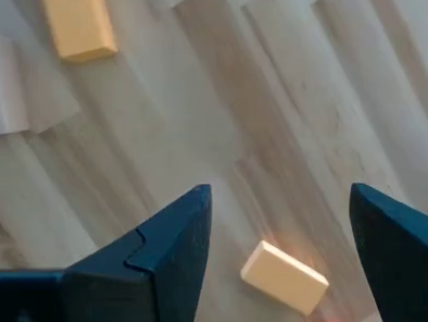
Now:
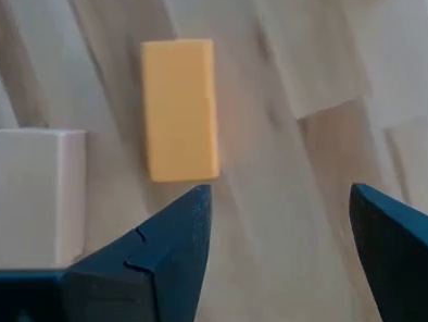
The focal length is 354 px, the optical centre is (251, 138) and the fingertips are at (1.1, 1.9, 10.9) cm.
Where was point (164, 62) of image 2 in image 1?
out of view
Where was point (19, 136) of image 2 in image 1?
out of view
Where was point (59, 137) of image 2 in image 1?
out of view
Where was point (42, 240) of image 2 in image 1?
out of view
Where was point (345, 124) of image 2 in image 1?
[209, 5]
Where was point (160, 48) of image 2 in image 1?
out of view
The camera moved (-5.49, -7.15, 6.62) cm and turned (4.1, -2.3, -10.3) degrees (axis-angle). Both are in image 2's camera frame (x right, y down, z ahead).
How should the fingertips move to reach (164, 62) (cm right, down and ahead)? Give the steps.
In image 1: out of view, so can't triangulate
Estimated depth: about 15.1 cm
Right of the camera = (x - centre x) * depth / focal length = (164 - 251) * 15.1 / 354 = -3.7 cm
Down from the camera = (y - centre y) * depth / focal length = (62 - 138) * 15.1 / 354 = -3.2 cm
From the fingertips = (right, down, depth) - fingertips = (-3.7, -3.2, 15.1) - (1.1, 1.9, 10.9) = (-4.8, -5.1, 4.2) cm
Is that point where the fingertips would close? no
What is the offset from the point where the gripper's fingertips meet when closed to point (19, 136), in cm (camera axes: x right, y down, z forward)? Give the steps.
In image 1: out of view, so can't triangulate
Estimated depth: about 14.8 cm
Right of the camera = (x - centre x) * depth / focal length = (19 - 251) * 14.8 / 354 = -9.7 cm
Down from the camera = (y - centre y) * depth / focal length = (136 - 138) * 14.8 / 354 = -0.1 cm
From the fingertips = (right, down, depth) - fingertips = (-9.7, -0.1, 14.8) - (1.1, 1.9, 10.9) = (-10.8, -2.0, 3.9) cm
Is that point where the fingertips would close? no
